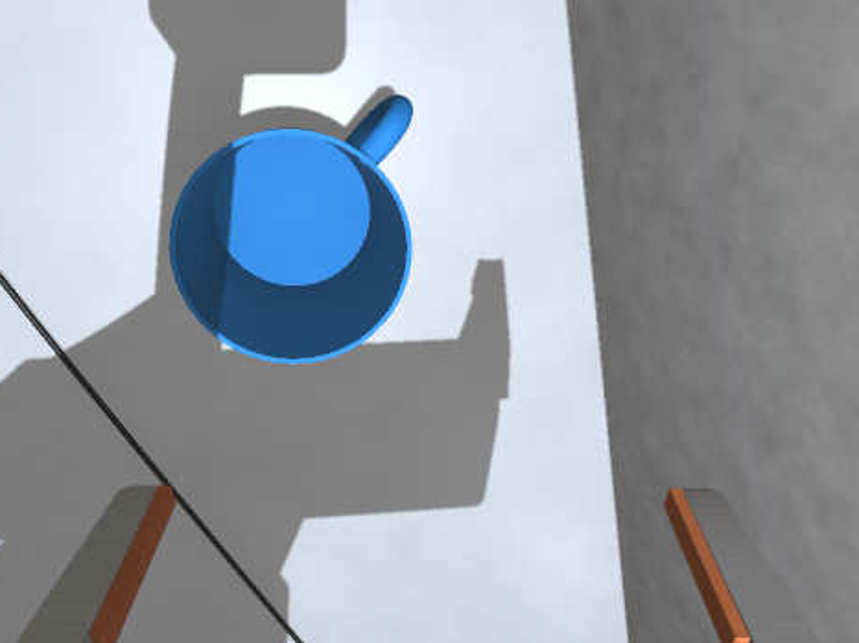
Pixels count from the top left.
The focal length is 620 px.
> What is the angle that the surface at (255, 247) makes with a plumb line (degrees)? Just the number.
90
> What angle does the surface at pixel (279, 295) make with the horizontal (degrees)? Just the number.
88
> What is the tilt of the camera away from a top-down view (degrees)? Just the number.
22
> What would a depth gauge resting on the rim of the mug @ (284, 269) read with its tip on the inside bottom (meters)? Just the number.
0.094
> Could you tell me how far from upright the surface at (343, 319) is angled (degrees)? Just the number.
1
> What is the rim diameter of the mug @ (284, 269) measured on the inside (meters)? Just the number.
0.079
